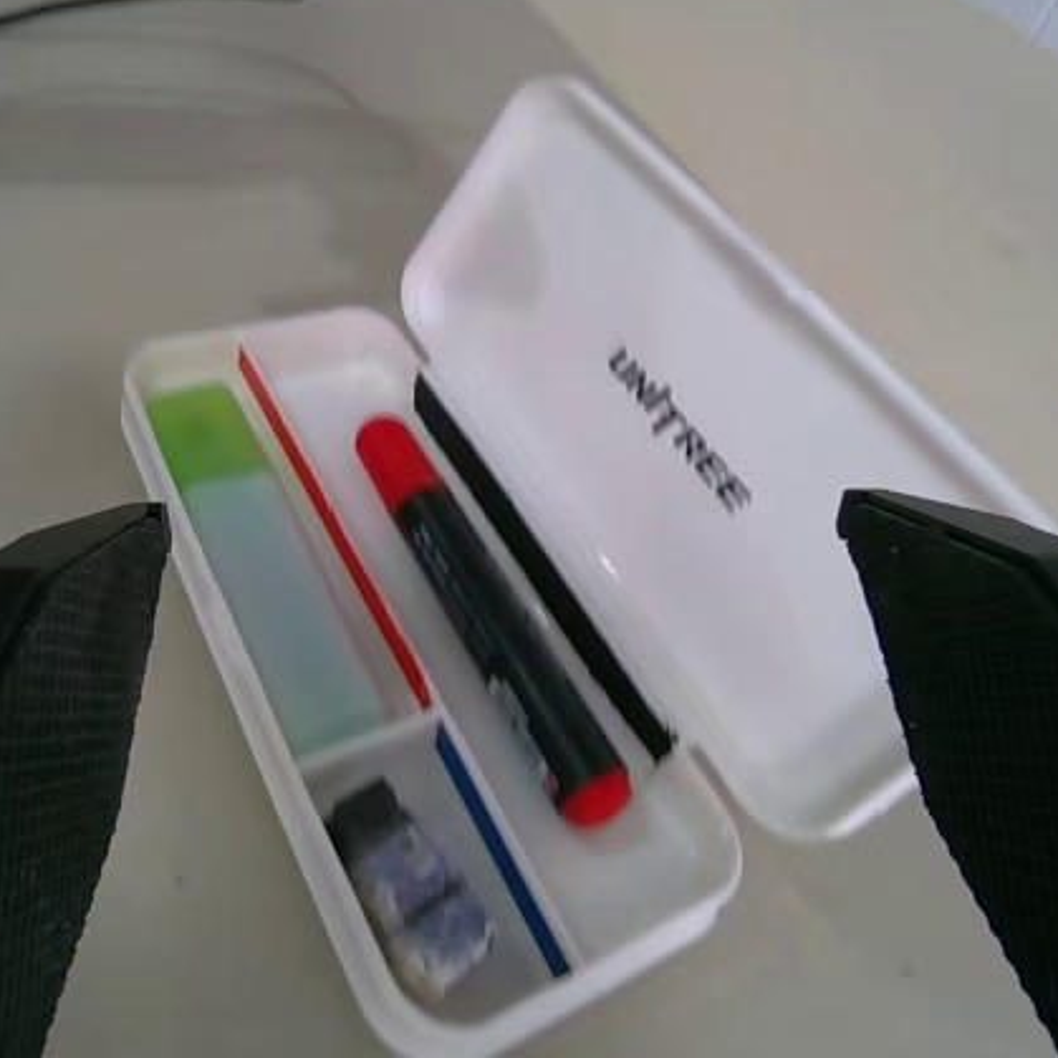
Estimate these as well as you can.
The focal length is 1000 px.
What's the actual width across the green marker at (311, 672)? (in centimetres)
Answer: 2.3
